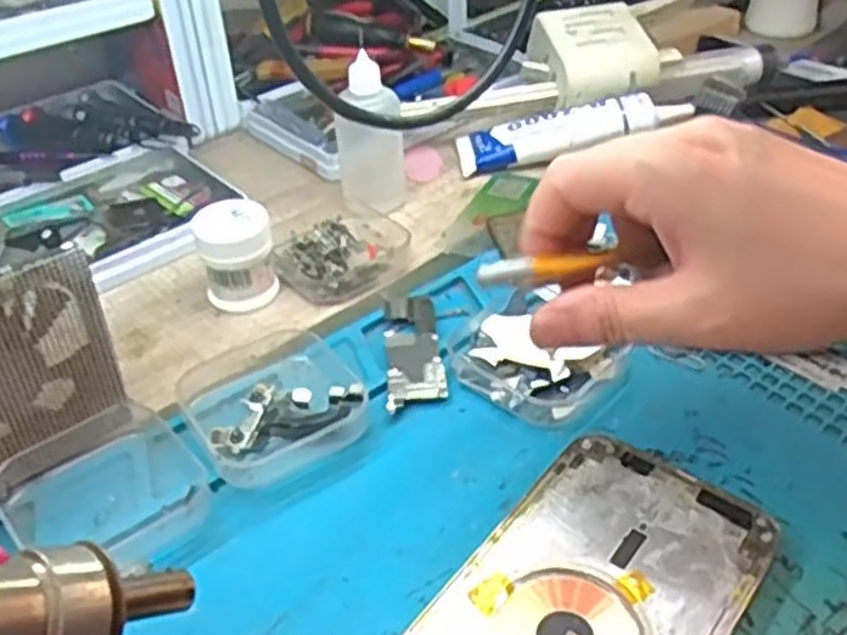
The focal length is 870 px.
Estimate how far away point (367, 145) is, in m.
0.447
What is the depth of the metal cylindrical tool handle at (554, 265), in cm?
30.5
